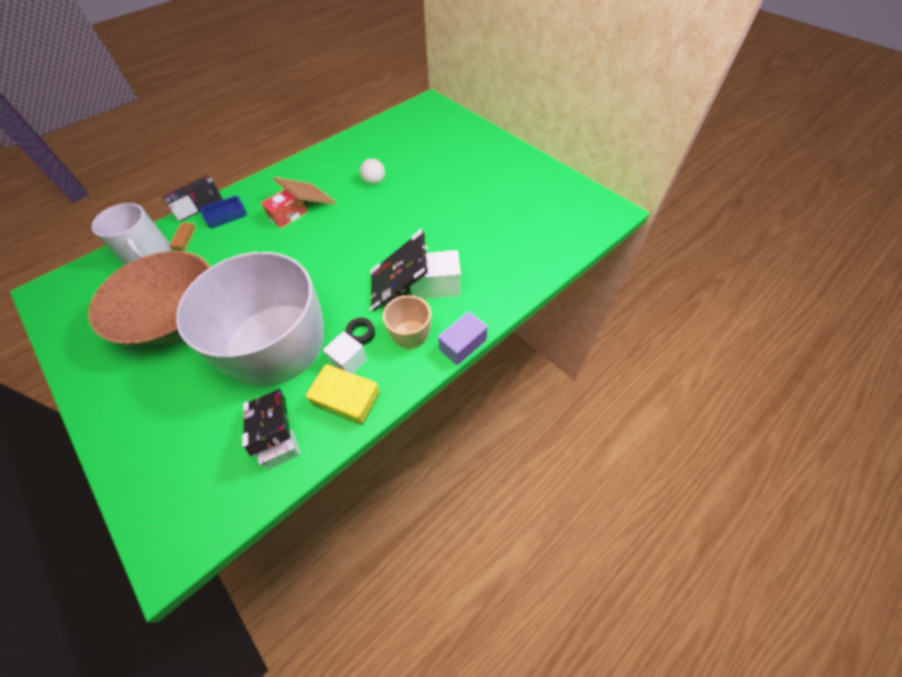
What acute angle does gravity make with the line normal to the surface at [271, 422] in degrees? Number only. 27
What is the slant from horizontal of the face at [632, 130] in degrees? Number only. 90
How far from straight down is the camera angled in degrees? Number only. 33
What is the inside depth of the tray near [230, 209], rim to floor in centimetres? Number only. 1.1
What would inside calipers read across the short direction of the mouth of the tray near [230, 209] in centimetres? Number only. 4.6
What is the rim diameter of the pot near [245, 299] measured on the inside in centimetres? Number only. 20.1
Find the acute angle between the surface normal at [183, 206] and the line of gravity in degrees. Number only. 90
